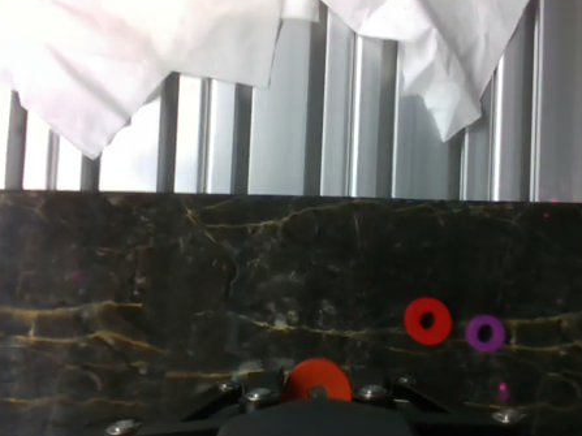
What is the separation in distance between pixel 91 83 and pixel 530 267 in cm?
25.6

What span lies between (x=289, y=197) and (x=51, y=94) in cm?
13.4

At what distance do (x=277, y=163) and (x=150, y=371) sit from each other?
0.13 metres

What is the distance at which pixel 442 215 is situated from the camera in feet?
1.05

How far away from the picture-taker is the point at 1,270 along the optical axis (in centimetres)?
31.2

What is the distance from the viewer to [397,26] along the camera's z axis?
0.31 m

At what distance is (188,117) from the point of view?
319 mm

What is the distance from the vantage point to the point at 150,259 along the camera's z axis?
0.31m

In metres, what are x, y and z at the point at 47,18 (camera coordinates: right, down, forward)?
(-0.126, -0.103, 0.314)

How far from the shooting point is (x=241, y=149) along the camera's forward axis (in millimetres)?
319

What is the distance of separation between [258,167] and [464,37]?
135 millimetres

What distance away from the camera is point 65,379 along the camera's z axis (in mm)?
311

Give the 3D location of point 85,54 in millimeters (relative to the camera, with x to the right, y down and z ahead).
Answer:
(-107, -86, 315)

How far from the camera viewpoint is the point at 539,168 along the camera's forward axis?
32.3cm

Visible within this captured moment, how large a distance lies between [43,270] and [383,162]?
0.19m

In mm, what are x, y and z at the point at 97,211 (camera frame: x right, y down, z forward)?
(-101, -3, 314)

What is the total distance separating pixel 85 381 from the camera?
0.31m
